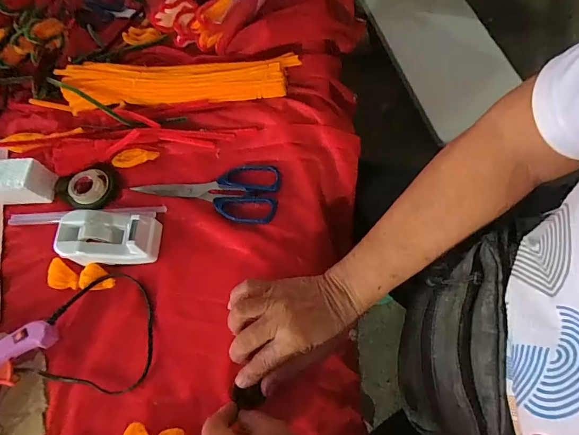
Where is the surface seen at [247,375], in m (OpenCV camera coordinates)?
(-0.039, 0.146, 0.358)

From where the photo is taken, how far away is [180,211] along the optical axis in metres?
0.445

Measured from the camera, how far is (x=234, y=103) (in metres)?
0.507

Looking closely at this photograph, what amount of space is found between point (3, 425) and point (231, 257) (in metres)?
0.272

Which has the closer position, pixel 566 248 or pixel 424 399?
pixel 566 248

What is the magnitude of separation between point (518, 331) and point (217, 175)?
34.0 centimetres

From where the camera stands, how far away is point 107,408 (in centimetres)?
37.5

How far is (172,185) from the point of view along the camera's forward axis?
467mm

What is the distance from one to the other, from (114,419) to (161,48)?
0.468 metres

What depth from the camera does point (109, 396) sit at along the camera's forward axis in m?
0.378

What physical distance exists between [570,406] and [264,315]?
8.84 inches

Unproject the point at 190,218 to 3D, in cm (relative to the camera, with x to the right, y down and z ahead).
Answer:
(-11.3, 0.1, 44.0)

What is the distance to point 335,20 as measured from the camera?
58.9 centimetres

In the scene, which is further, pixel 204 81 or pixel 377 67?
pixel 377 67

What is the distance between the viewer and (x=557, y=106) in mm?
265

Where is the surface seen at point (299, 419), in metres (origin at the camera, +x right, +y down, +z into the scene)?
(0.010, 0.192, 0.367)

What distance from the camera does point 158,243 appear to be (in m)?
0.430

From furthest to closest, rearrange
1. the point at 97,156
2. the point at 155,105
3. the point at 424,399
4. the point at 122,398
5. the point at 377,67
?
the point at 377,67 → the point at 155,105 → the point at 97,156 → the point at 122,398 → the point at 424,399

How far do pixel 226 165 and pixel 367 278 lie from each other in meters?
0.220

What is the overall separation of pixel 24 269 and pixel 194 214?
0.214 meters

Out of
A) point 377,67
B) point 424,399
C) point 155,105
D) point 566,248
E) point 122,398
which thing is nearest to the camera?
point 566,248

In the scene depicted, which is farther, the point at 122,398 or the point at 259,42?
the point at 259,42

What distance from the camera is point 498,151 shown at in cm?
31.1
